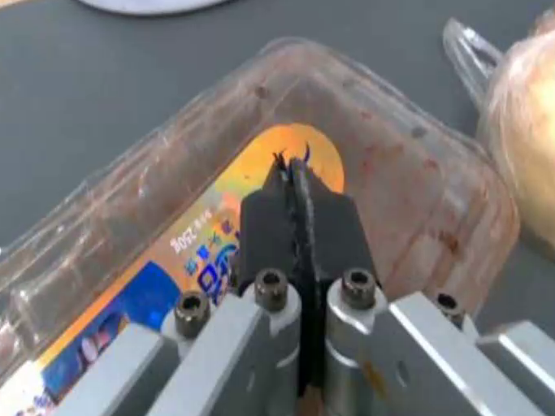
The z-distance from the camera to the spot at (29, 121) is 0.189 metres.
Seen from the camera, the spot at (71, 97) lies further off than the spot at (14, 205) by about 0.034 metres.
The picture puts the spot at (215, 21) at a depth of 0.226 metres.
